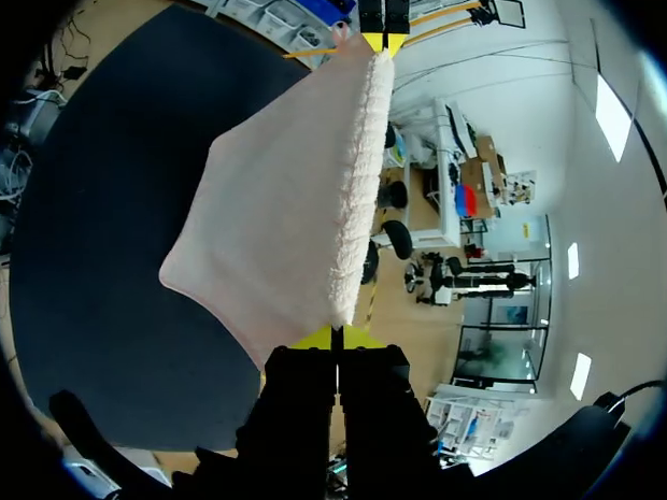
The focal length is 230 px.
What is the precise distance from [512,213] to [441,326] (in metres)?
2.354

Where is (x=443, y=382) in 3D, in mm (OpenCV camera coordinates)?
(1863, 2270, 3055)

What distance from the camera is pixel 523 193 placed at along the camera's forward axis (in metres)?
2.385

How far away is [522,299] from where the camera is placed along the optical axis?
2.849m

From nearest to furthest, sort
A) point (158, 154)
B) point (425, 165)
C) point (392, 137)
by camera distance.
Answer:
point (158, 154), point (392, 137), point (425, 165)

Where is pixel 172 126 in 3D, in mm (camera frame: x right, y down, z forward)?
(-352, -266, 345)

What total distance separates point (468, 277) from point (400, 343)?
101.9 cm

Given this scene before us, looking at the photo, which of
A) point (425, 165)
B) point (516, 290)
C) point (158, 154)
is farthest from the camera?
point (425, 165)

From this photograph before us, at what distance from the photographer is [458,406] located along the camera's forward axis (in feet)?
7.260

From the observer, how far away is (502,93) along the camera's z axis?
127.5cm

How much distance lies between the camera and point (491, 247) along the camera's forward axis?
342.9cm

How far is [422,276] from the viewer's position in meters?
2.369

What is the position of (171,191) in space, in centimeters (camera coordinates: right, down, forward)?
(-32.3, -11.4, 35.6)

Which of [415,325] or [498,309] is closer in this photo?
[415,325]

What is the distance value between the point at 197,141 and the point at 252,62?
31.5 cm

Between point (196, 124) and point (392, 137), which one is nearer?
point (196, 124)

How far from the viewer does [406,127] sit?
2137mm

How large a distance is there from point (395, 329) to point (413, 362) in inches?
27.23

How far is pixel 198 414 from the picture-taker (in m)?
0.341

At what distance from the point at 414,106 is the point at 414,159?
22.96 inches

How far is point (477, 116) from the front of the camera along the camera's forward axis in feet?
5.568

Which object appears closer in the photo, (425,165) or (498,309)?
(425,165)

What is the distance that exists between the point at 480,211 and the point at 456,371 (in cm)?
287.9
